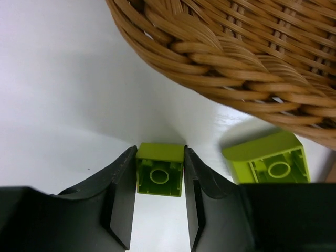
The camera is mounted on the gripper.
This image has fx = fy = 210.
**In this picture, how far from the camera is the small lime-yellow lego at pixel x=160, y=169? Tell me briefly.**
The z-distance from the camera to the small lime-yellow lego at pixel x=160, y=169 is 13.6 centimeters.

